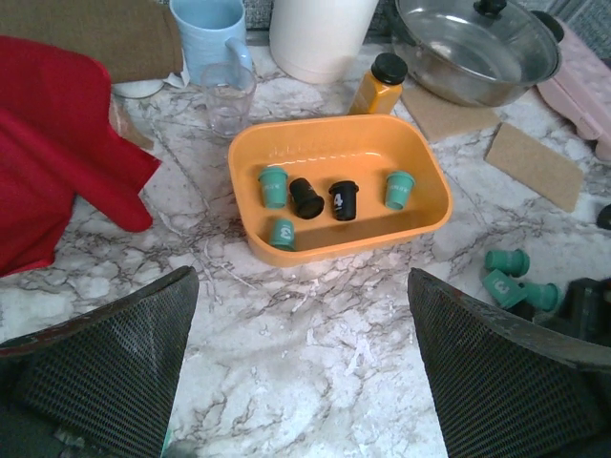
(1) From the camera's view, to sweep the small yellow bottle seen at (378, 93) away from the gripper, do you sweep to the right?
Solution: yes
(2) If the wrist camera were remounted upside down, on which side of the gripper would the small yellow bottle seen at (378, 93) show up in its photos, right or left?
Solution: left
